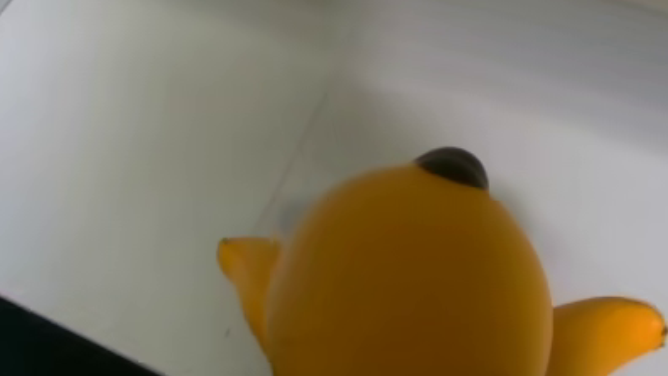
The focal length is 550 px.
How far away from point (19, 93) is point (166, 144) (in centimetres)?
7.5

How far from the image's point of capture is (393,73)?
21.3cm

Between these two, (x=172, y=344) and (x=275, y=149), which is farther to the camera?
(x=275, y=149)

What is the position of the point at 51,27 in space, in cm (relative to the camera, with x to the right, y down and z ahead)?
(-12.6, -7.2, 25.2)

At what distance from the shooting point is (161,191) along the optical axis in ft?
0.686

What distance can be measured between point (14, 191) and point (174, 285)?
81 millimetres

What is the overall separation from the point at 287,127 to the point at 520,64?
9.3 centimetres

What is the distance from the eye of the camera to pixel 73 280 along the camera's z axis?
20.0 centimetres

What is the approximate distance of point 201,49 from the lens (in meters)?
0.233

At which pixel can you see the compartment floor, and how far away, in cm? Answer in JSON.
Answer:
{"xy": [130, 164], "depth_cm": 21.6}

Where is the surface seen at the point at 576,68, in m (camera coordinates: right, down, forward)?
(0.093, -0.046, 0.202)

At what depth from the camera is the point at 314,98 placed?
0.705 ft

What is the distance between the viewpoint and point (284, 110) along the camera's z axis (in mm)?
215

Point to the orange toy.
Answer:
[407, 322]

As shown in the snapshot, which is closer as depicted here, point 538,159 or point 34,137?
point 538,159

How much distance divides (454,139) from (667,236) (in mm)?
78

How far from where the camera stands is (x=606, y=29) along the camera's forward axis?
20.7cm

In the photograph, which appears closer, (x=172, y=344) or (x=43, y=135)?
(x=172, y=344)

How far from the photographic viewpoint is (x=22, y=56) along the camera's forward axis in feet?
0.811
